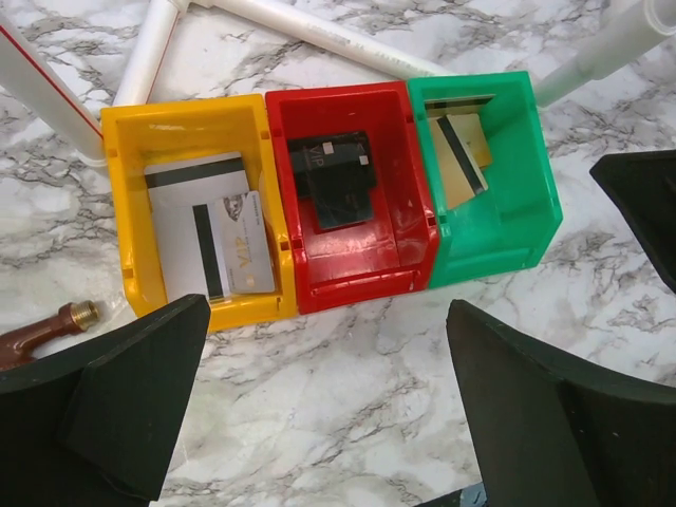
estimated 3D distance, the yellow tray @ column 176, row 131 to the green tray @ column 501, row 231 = 33 cm
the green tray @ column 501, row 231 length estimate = 18 cm
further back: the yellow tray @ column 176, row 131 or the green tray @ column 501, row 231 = The green tray
